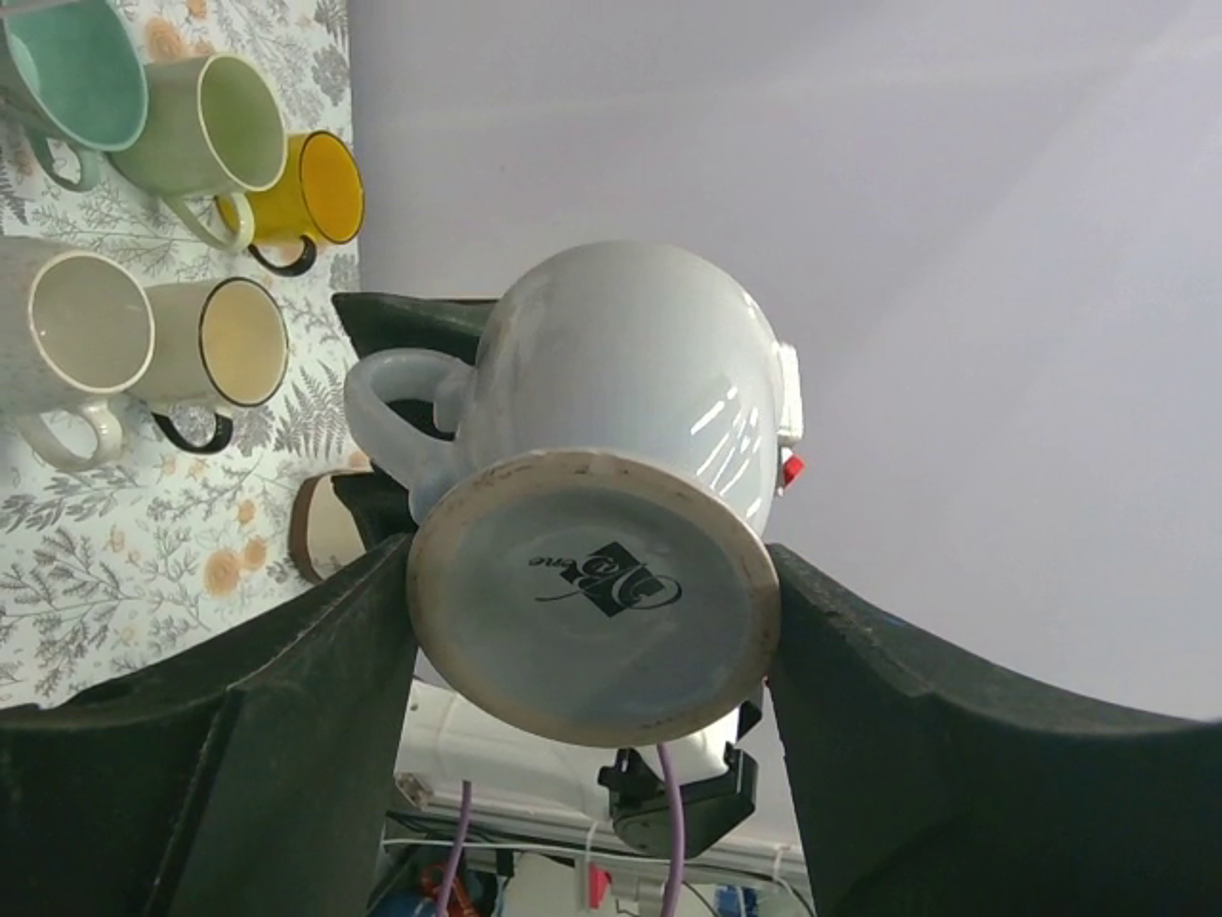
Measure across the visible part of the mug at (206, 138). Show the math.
Physical size ≈ 11.7 cm
Opposite edges: (173, 211), (242, 60)
Size in pixels = √((242 - 173)² + (211 - 60)²) = 166 px
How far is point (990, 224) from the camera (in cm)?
67.1
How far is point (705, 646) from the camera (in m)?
0.134
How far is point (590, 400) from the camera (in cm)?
14.1
